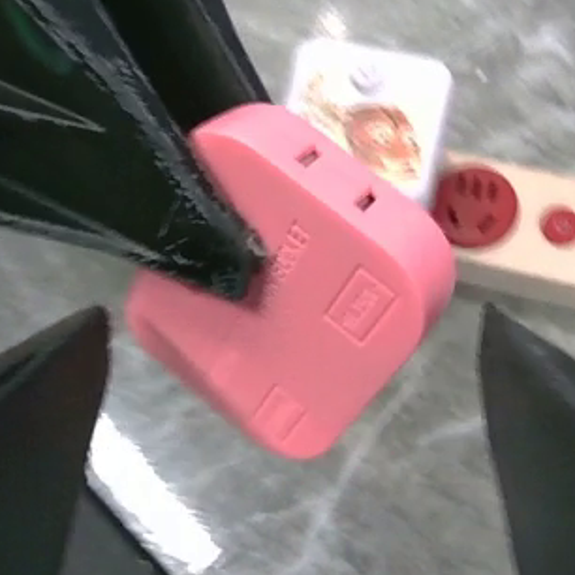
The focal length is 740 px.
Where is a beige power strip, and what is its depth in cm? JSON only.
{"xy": [536, 235], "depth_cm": 29.2}
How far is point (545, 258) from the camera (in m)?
0.289
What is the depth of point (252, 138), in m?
0.129
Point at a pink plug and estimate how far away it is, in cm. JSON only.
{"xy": [357, 279], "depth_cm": 12.8}
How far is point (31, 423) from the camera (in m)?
0.113
